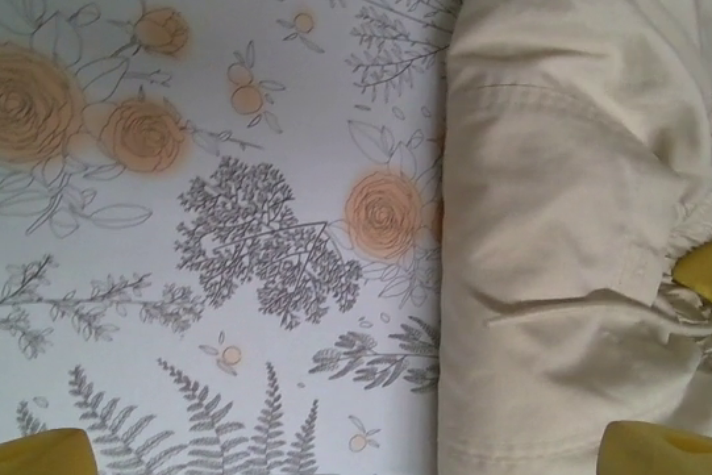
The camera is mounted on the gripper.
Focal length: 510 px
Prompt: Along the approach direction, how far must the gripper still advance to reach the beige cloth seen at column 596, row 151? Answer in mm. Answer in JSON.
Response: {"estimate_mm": 146}

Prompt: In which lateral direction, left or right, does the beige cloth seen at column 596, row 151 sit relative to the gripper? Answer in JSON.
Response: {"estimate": "right"}

